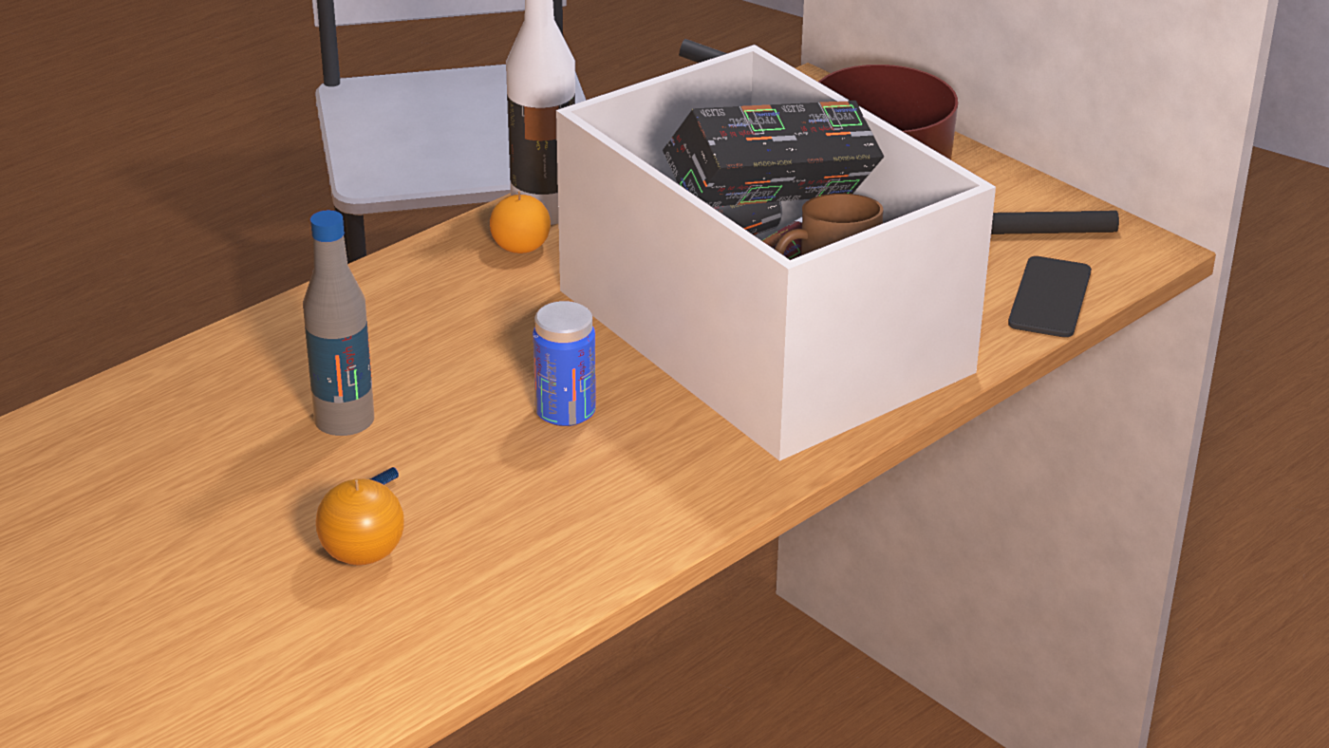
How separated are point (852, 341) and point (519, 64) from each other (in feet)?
1.762

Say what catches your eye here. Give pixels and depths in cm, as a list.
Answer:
- jar [564, 364]: 219.7 cm
- box [773, 152]: 223.2 cm

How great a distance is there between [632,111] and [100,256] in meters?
2.093

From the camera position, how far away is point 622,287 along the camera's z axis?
7.677ft

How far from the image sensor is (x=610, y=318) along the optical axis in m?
2.382

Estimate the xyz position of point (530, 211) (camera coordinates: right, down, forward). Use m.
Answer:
(-0.147, -0.179, 2.481)

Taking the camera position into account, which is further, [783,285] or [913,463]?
[913,463]

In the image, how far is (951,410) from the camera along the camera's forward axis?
2.276 m

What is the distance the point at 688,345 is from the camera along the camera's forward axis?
2270mm

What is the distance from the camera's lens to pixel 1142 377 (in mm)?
2686

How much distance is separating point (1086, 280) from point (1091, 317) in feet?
0.204

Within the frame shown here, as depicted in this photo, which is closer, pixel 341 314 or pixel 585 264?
pixel 341 314

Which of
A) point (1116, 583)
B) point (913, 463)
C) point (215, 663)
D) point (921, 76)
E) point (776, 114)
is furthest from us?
point (913, 463)

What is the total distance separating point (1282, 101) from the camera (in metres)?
4.510

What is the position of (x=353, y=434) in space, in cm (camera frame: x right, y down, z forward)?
(-30.7, 6.0, 223.3)

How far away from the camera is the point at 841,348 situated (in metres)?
2.179

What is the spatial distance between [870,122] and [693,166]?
0.213 metres

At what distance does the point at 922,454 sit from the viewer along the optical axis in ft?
9.982
